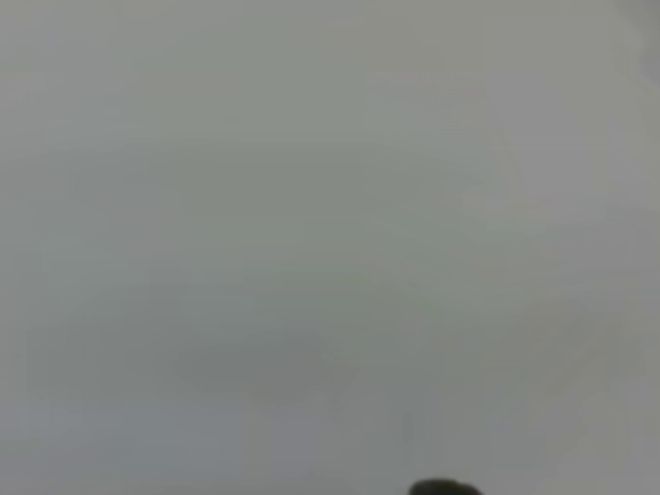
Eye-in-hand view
camera distance the surface at (444, 23) minus the surface at (107, 389) (centimetres): 10
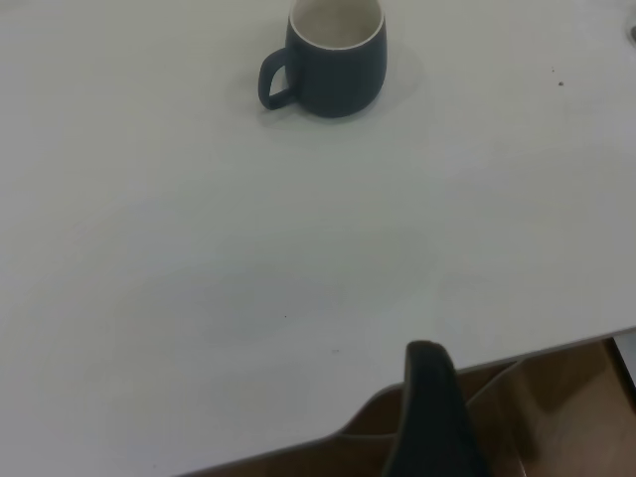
camera distance the surface at (208, 202) minus the surface at (147, 448) (centimetres): 8
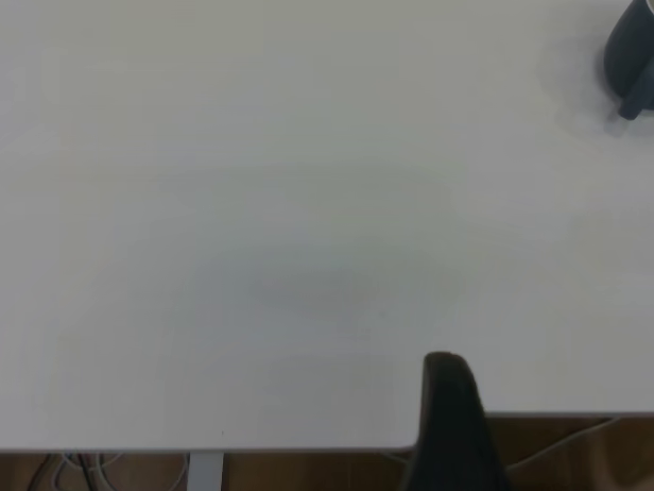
camera distance the surface at (383, 121) minus the surface at (108, 368) (centimetres): 9
